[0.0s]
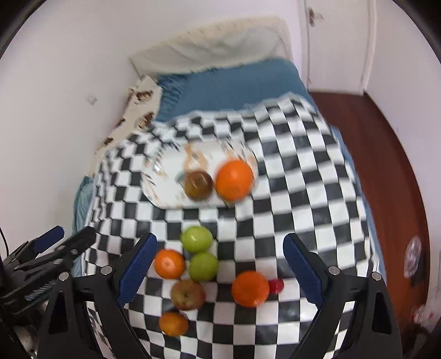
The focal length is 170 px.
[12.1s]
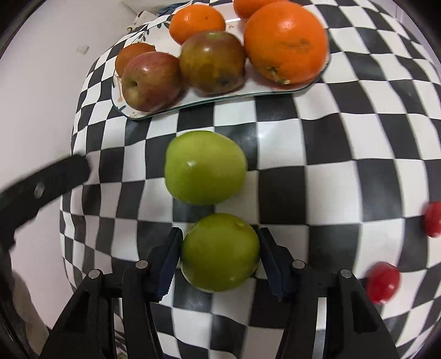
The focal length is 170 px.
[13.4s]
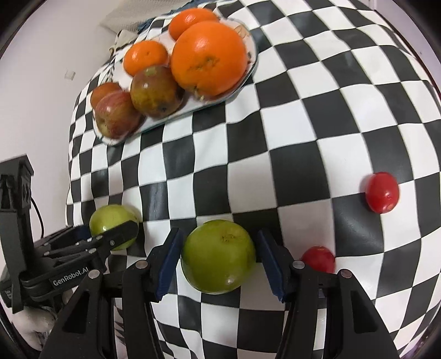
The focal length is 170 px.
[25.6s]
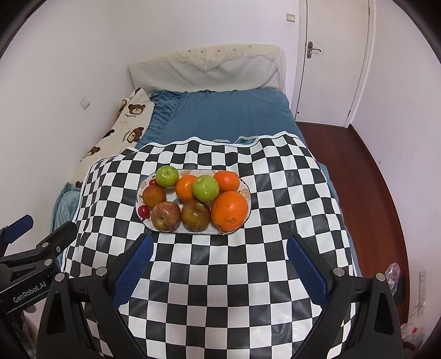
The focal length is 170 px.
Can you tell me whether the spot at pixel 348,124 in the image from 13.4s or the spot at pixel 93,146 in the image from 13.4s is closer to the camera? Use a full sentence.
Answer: For the spot at pixel 348,124 in the image from 13.4s versus the spot at pixel 93,146 in the image from 13.4s, closer to the camera is the spot at pixel 348,124 in the image from 13.4s.
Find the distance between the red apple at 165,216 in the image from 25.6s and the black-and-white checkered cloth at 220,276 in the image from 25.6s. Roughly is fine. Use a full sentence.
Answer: From the red apple at 165,216 in the image from 25.6s to the black-and-white checkered cloth at 220,276 in the image from 25.6s it is 155 mm.
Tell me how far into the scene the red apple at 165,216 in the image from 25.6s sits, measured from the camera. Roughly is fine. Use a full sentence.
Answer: The distance from the camera to the red apple at 165,216 in the image from 25.6s comes out to 318 mm.
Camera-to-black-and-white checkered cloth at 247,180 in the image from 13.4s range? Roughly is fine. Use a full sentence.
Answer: The camera is separated from the black-and-white checkered cloth at 247,180 in the image from 13.4s by 134 mm.
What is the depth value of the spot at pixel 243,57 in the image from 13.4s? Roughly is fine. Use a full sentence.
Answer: Judging by eye, the spot at pixel 243,57 in the image from 13.4s is 136 mm from the camera.
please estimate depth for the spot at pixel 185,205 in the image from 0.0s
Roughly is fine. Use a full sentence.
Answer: The spot at pixel 185,205 in the image from 0.0s sits 353 mm from the camera.
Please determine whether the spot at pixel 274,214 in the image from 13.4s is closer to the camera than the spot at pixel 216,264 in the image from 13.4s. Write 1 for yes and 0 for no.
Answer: 0
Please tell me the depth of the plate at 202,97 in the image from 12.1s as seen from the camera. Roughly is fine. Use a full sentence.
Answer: The camera sees the plate at 202,97 in the image from 12.1s at a depth of 154 mm.
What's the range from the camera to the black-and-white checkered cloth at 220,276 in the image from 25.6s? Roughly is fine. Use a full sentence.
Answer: The camera is separated from the black-and-white checkered cloth at 220,276 in the image from 25.6s by 292 mm.
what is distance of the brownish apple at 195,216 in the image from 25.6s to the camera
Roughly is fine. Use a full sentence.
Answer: The brownish apple at 195,216 in the image from 25.6s has a depth from the camera of 327 mm.
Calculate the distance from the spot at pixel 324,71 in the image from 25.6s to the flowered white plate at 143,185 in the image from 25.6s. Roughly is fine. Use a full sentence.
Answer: Measured point to point, the spot at pixel 324,71 in the image from 25.6s and the flowered white plate at 143,185 in the image from 25.6s are 1864 mm apart.
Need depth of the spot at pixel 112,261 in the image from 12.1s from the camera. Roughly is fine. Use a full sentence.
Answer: The z-distance from the camera to the spot at pixel 112,261 in the image from 12.1s is 147 mm.
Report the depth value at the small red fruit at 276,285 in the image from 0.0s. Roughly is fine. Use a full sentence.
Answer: From where the picture was taken, the small red fruit at 276,285 in the image from 0.0s is about 221 mm away.
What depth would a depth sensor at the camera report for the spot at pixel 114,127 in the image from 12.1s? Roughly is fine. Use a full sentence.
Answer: The spot at pixel 114,127 in the image from 12.1s appears at a camera distance of 183 mm.
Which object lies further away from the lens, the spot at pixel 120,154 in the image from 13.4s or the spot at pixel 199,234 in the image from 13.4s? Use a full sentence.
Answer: Of the spot at pixel 120,154 in the image from 13.4s and the spot at pixel 199,234 in the image from 13.4s, the more distant from the viewpoint is the spot at pixel 120,154 in the image from 13.4s.
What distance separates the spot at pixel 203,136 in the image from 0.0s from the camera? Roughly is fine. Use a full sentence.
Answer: Along the camera's viewing axis, the spot at pixel 203,136 in the image from 0.0s is 412 mm out.
